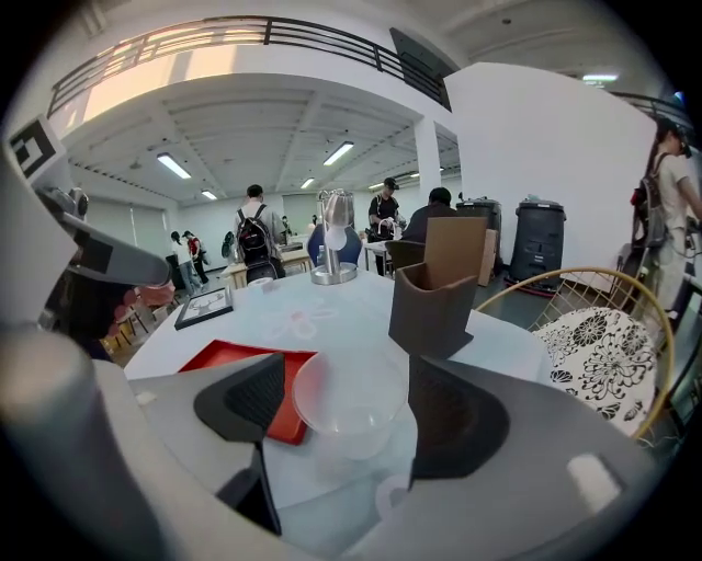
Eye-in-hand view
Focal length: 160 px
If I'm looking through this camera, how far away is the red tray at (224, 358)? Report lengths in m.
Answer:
~0.199 metres
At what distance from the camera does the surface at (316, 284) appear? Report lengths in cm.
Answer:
~47.1 centimetres
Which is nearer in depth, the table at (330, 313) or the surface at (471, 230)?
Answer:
the surface at (471, 230)
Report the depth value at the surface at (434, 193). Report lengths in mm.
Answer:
~1201 millimetres
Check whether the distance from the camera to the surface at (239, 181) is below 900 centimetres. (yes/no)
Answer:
yes
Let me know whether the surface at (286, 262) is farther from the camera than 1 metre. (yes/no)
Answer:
yes
